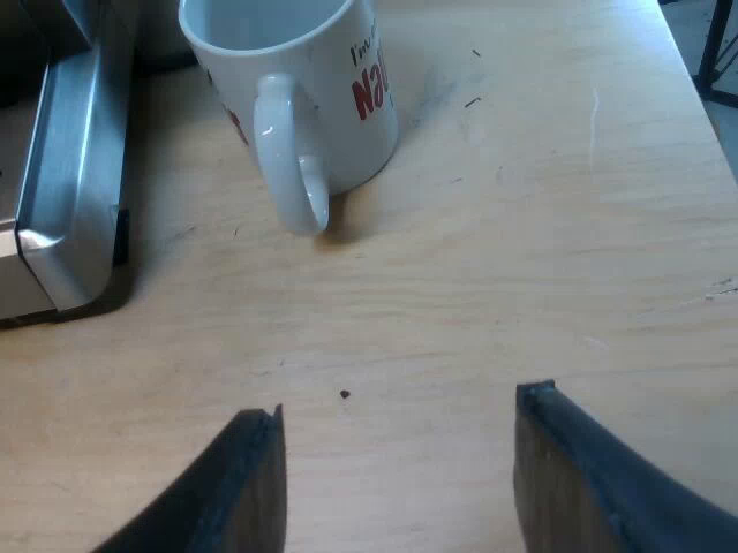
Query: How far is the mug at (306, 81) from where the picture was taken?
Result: about 11.0 in
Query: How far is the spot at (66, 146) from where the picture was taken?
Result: about 13.0 in
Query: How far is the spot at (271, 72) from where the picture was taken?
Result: about 10.7 in
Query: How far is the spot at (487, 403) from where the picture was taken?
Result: about 11.1 in
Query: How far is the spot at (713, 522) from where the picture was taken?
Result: about 3.0 in
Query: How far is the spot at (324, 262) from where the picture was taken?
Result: about 13.1 in
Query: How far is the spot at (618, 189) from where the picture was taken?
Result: about 12.6 in
